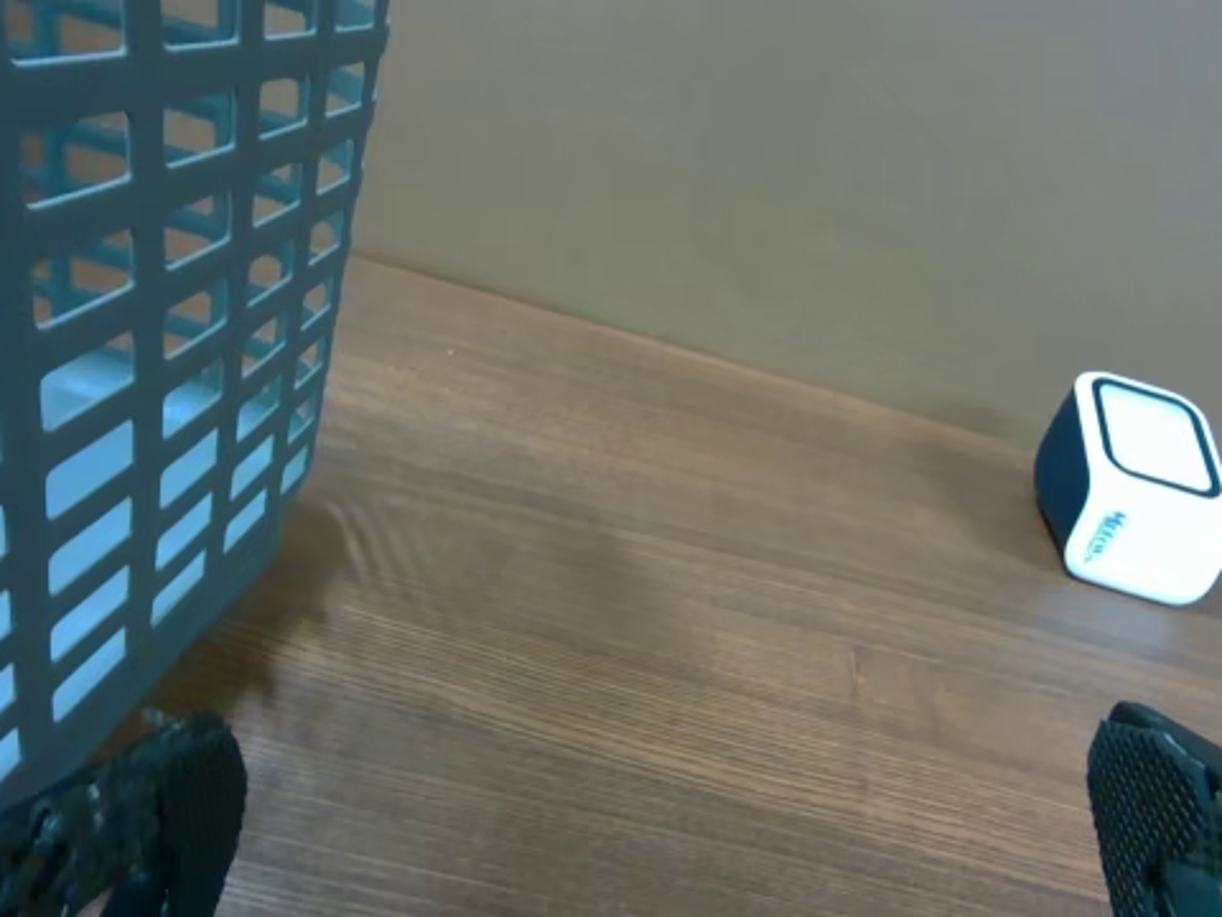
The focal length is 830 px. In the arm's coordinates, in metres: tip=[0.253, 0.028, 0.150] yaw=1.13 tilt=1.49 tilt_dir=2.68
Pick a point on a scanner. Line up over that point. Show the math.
Scanner: at (1136, 487)
Spot straight below the gripper: below the picture
Gap right in the picture ≈ 0.291 m
Gap up in the picture ≈ 0.322 m
Picture right, in the arm's axes = (cos(yaw), sin(yaw)) = (cos(1.13), sin(1.13)) = (0.427, 0.904)
Picture up, in the arm's axes = (-sin(yaw), cos(yaw)) = (-0.904, 0.427)
Move = gap right × picture right + gap up × picture up = 0.291 × (0.427, 0.904) + 0.322 × (-0.904, 0.427) = (-0.167, 0.401) m
New position = tip + move = (0.253, 0.028) + (-0.167, 0.401) = (0.086, 0.429) m
Distance to move = √((-0.167)² + 0.401²) = 0.434 m
Lined up before the move (within 0.02 m)? 0.434 ≥ 0.02, so no
